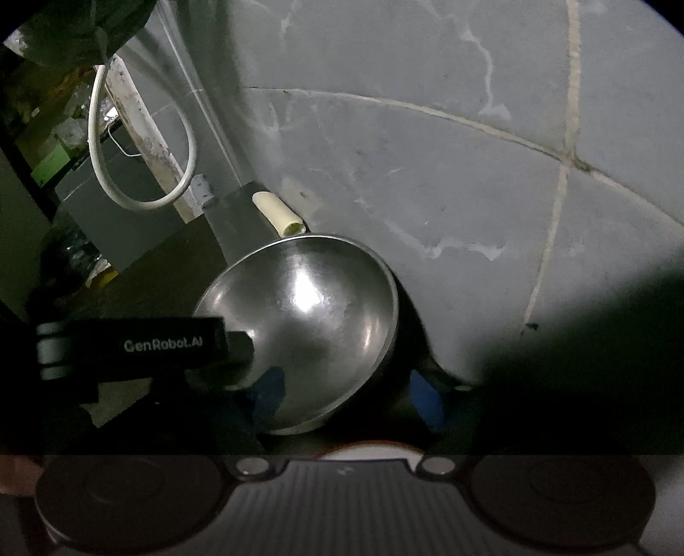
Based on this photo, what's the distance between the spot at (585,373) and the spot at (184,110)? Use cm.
56.0 centimetres
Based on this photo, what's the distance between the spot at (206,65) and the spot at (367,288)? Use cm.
29.7 centimetres
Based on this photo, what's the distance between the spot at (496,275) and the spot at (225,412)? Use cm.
8.7 centimetres
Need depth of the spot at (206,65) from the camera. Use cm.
24.5 centimetres
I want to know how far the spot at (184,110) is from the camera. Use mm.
395 millimetres
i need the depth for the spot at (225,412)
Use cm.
7.6 centimetres
